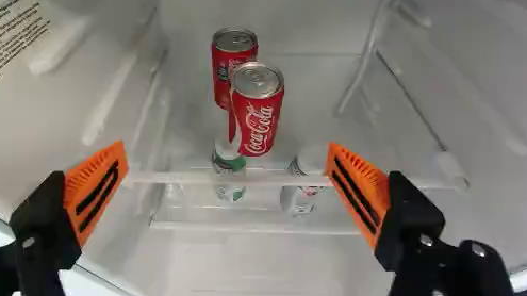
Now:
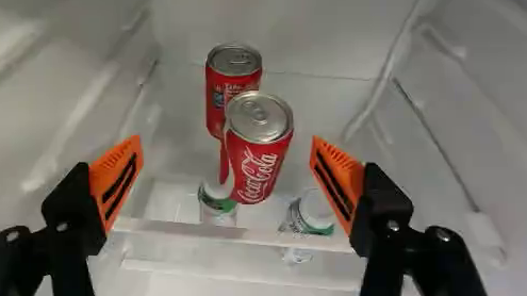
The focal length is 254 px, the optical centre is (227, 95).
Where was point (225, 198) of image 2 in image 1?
[234, 158]
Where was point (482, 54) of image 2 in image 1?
[442, 21]
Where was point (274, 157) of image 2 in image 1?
[270, 109]
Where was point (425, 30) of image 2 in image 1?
[398, 6]
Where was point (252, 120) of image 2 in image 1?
[252, 83]
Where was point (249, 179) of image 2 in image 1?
[253, 131]
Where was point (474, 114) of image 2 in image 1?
[438, 72]
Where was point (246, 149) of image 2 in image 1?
[248, 104]
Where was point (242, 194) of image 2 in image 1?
[248, 147]
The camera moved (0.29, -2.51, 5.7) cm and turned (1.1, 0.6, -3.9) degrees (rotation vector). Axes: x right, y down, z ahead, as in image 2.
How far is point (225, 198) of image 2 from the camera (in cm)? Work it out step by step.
In image 1: (234, 158)
Lens distortion: small
Without the rotation = (234, 158) rotated by (-1.1, -0.6, 3.9) degrees = (227, 163)
Shift in y = 163 - 198 = -35 px
Pixels from centre = 163 - 95 = 68 px
Depth = (focal length × move down - pixels from centre × move ahead) / shift = (254 × (-2.51) - 68 × 5.7) / (-35) = (-637.54 - 387.6) / (-35) = -1025.14 / (-35) = 29.3 cm
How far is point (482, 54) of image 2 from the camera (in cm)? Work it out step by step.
In image 1: (442, 21)
Lens distortion: too large to triangulate
Estimated depth ≈ 25.9 cm
